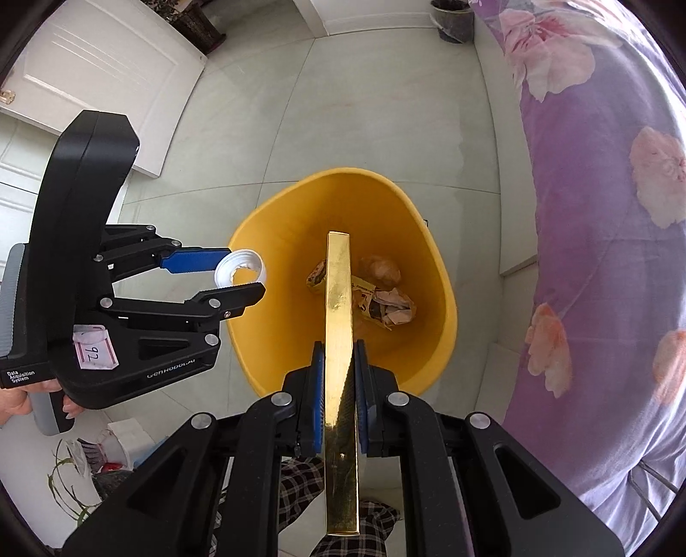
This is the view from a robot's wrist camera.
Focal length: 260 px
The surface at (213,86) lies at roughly 93.4 cm from the camera.
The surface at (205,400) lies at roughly 72.5 cm from the camera.
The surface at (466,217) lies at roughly 55.2 cm from the camera.
